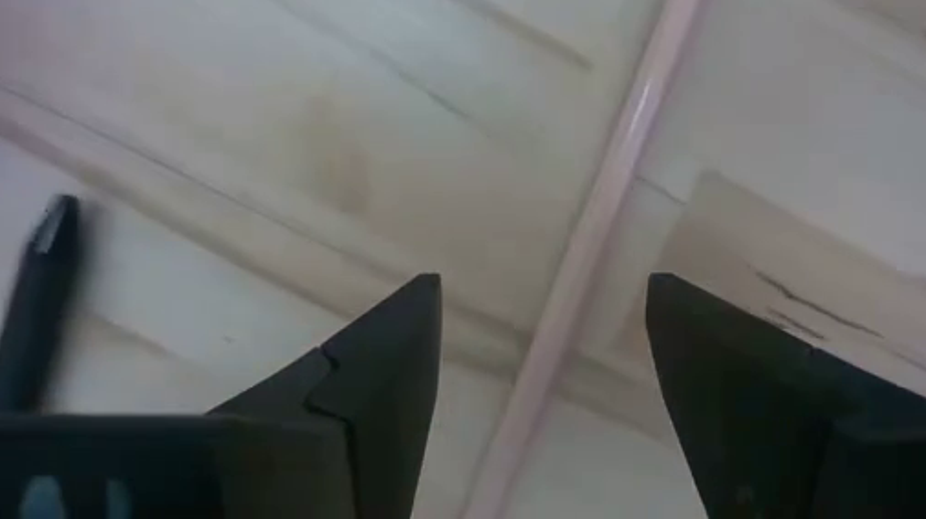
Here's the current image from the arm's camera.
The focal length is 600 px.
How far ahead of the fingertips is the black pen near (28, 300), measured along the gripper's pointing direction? 0.8 cm.
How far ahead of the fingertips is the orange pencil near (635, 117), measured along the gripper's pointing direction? 2.7 cm.
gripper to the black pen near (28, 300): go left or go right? Left.
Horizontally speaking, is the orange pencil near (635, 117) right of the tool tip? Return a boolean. True
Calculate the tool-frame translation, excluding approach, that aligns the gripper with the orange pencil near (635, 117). 2.1 cm to the right, then 2.7 cm up.
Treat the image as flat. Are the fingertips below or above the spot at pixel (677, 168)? Below.
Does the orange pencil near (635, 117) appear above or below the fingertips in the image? Above.
